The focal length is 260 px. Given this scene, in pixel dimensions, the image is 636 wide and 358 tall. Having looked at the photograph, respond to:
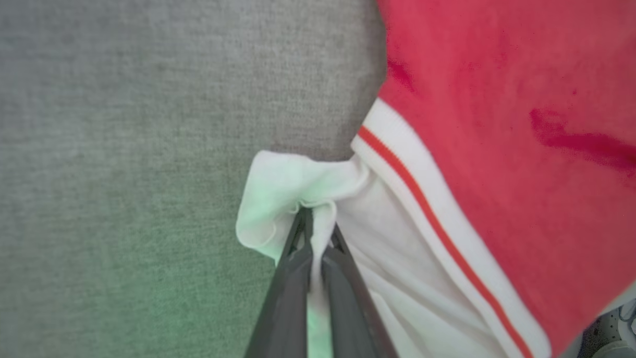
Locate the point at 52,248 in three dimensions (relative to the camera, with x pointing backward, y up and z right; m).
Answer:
(-0.077, -0.022, -0.084)

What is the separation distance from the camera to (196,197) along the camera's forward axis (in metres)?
0.09

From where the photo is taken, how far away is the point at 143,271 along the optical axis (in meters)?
0.09

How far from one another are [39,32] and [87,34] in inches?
0.52

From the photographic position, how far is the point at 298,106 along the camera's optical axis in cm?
9.0

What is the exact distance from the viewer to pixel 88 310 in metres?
0.08

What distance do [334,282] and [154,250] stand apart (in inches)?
2.40

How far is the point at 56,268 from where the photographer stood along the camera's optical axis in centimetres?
7.9

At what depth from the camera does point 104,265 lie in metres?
0.08

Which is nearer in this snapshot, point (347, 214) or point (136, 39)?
point (136, 39)

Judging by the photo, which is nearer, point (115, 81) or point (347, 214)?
point (115, 81)

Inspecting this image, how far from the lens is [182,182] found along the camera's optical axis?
0.08 m

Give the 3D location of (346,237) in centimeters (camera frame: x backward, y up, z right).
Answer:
(-10.1, -2.3, 1.1)

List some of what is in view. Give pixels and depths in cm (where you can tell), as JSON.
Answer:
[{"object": "faint green glow", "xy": [182, 308], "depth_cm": 9.1}, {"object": "white sleeve", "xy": [292, 178]}]

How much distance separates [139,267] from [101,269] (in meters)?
0.01

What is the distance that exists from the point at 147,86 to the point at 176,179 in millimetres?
30

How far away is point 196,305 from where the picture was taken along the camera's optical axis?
9.3 centimetres
